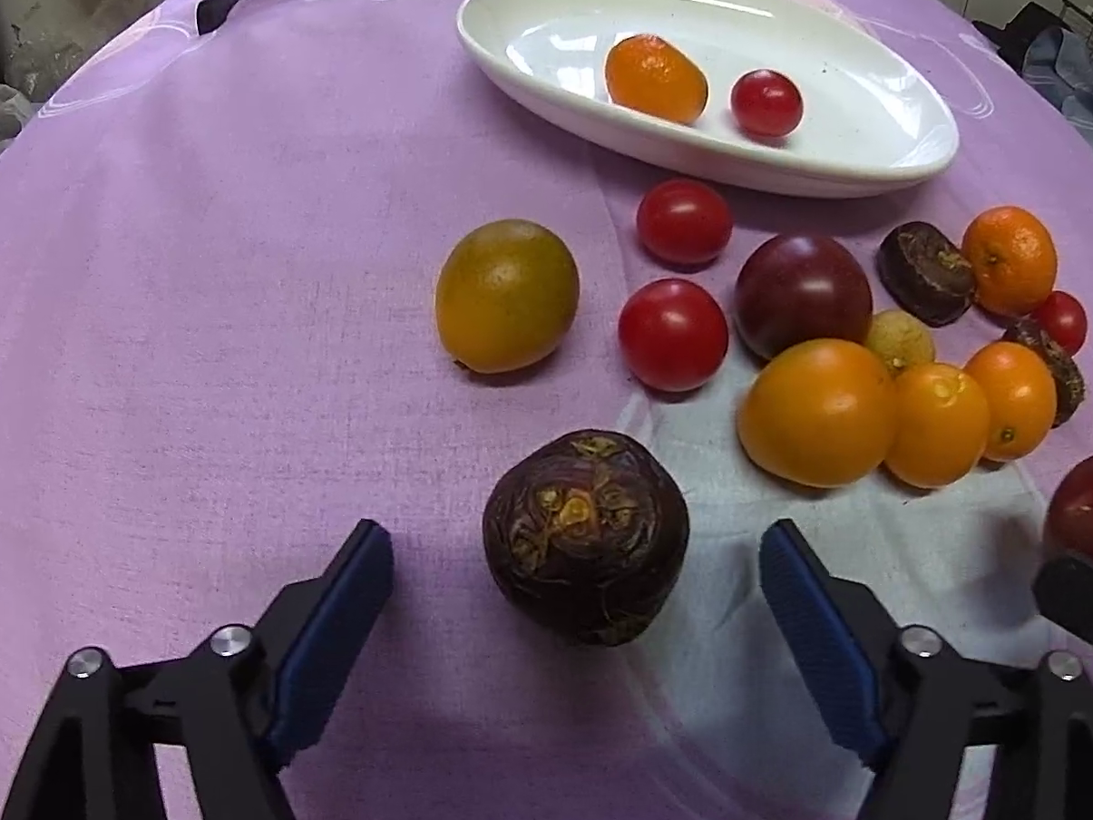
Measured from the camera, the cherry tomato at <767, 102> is 20.1 cm away.
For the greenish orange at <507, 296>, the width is 3.7 cm.
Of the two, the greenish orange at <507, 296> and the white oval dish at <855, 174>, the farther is the white oval dish.
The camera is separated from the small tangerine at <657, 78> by 18.9 cm.
